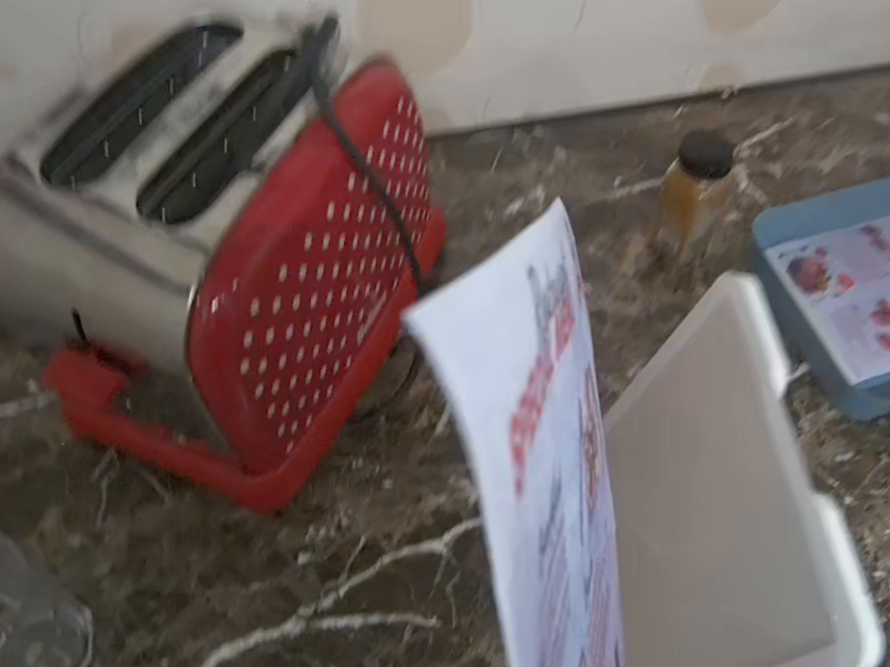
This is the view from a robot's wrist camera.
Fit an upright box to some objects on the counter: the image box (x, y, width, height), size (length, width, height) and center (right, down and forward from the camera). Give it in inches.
- small spice jar: [658, 130, 77, 124], [1.7, 1.5, 4.2], [8.0, -3.8, 21.0] in

